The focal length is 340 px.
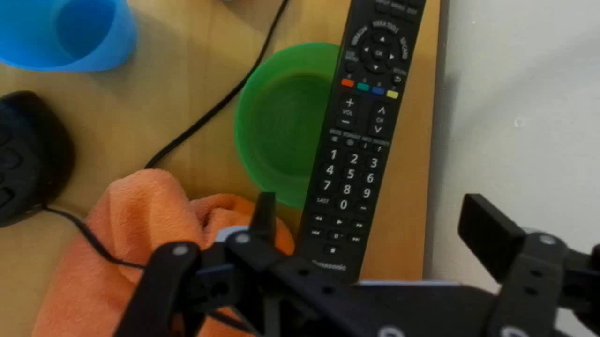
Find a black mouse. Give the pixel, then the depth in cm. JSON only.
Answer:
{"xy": [27, 154], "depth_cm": 21.8}

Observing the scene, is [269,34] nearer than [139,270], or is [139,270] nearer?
[139,270]

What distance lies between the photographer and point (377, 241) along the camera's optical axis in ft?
1.08

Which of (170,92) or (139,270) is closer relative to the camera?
(139,270)

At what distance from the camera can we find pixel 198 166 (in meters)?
0.28

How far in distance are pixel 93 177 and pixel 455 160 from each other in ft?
1.02

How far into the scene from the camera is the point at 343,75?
22.4cm

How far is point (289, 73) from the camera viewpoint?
0.901ft

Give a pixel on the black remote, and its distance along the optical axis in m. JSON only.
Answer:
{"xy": [370, 122], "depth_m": 0.230}

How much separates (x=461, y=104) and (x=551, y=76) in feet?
0.28

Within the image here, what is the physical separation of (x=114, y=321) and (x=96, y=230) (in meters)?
0.07

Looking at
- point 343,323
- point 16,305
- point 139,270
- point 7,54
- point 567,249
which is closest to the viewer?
point 343,323

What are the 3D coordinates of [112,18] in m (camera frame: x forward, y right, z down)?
(0.245, -0.135, -0.108)

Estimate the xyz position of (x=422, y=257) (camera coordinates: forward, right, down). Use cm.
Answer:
(34.4, 12.0, 8.7)

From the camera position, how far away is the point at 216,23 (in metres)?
0.27

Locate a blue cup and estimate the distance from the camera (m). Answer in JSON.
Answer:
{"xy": [66, 29], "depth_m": 0.242}

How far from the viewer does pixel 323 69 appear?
0.27 m

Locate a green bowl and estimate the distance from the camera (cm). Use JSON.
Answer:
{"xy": [291, 113], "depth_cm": 28.9}

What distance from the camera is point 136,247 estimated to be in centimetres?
24.1

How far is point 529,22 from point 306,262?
0.26 metres

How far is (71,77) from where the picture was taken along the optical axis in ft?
0.82

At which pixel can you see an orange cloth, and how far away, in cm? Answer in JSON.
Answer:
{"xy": [141, 235], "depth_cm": 24.2}
